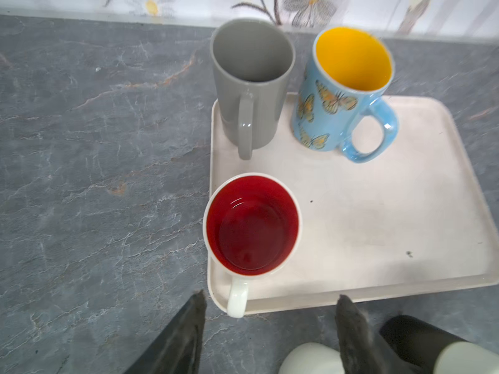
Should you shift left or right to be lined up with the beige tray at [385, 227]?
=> Right.
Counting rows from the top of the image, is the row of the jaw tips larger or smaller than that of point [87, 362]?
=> Smaller.
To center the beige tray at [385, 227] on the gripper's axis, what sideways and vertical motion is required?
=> 15.6 centimetres to the right, 8.4 centimetres down.
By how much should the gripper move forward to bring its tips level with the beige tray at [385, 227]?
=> 16.2 centimetres.
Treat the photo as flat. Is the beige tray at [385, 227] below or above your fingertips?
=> Above.
